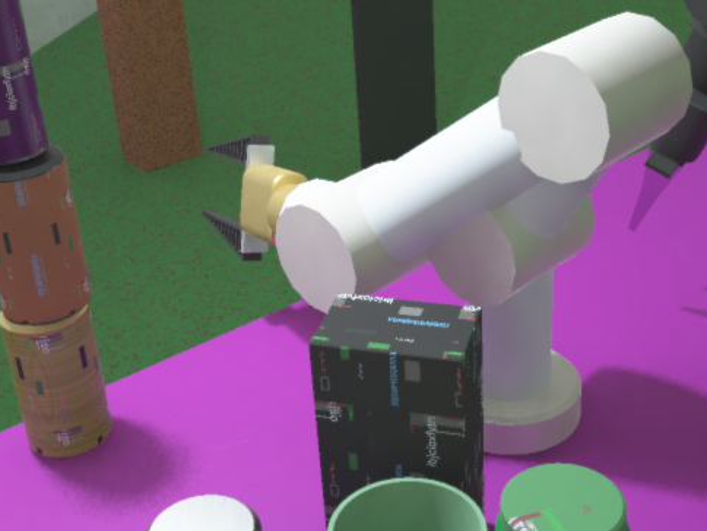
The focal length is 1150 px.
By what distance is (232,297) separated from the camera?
294.4 cm

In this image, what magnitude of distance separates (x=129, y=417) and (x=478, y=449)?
0.323 metres

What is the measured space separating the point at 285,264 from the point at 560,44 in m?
0.271

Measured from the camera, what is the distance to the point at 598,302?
1.049 m

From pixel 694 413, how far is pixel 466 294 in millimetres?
221

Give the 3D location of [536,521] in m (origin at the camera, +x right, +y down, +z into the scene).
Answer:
(0.095, 0.132, 0.597)

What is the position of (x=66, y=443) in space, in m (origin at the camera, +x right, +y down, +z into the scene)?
(-0.221, 0.137, 0.888)

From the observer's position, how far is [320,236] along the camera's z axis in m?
0.804

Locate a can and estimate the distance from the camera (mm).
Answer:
(32, 239), 801 mm

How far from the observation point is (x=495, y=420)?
85.2 centimetres

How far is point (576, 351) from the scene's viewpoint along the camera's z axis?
3.219 feet

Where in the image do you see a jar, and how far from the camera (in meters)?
(561, 528), 0.591 meters

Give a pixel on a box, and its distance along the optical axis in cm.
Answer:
(398, 395), 69.7 cm

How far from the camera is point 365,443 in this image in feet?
2.372

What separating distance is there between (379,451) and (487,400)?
17.2 centimetres

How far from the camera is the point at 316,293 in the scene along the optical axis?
32.91 inches

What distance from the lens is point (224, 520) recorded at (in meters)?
0.645
